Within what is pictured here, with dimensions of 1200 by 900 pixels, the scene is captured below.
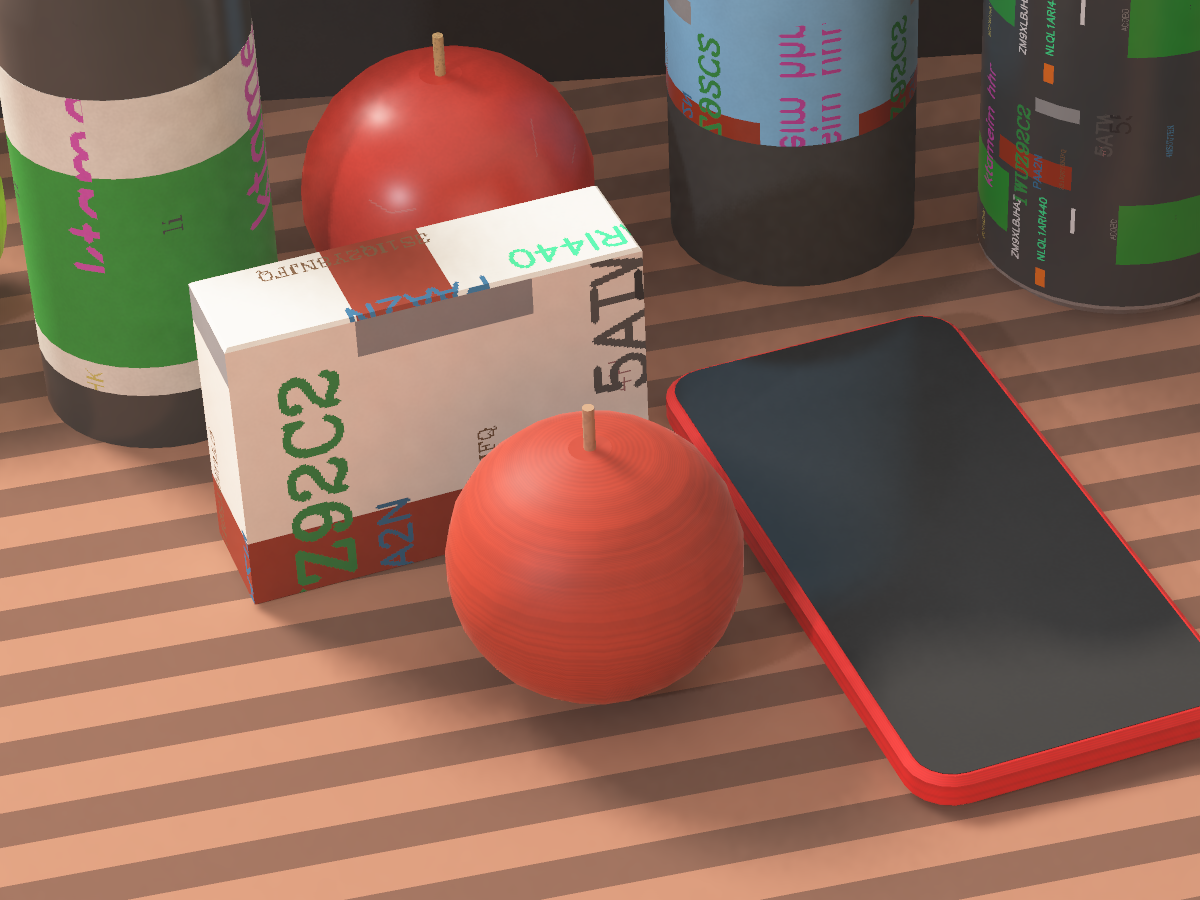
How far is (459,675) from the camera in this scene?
79.1cm

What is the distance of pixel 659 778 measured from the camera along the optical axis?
763 millimetres

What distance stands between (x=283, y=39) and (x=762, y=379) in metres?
0.18

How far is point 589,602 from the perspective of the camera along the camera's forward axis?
29.35 inches

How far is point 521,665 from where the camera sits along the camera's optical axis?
75.9 centimetres

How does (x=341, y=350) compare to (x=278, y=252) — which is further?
(x=278, y=252)

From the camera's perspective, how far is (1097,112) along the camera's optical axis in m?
0.85

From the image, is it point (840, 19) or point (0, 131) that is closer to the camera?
point (840, 19)

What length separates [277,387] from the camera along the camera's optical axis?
2.558 feet

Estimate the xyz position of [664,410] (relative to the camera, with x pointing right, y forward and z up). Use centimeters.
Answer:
(1.5, 86.2, 0.9)

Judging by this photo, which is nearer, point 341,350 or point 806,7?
point 341,350

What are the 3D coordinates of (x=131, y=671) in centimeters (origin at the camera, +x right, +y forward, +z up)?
(-9.9, 79.6, -4.7)

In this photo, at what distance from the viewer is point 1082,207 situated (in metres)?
0.86

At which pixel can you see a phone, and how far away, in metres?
[944,560], 0.802 metres

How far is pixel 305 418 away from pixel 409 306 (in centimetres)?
3.3

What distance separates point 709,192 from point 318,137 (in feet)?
0.31

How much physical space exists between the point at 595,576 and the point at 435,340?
73mm

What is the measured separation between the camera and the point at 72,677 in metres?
0.80
